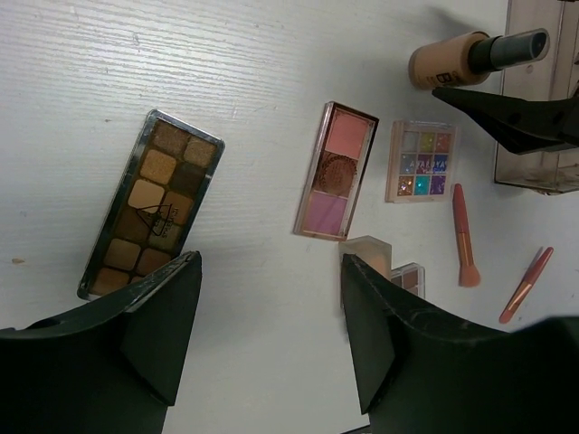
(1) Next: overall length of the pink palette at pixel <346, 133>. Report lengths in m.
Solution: Looks like 0.104m.
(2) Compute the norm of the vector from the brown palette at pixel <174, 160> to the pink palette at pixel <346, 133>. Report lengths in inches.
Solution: My estimate is 5.2in.
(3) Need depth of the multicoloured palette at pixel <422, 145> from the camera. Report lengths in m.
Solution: Close to 0.314m.
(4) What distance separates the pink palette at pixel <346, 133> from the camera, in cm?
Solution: The depth is 27.8cm.
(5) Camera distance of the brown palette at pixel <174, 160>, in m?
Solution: 0.233m or so.
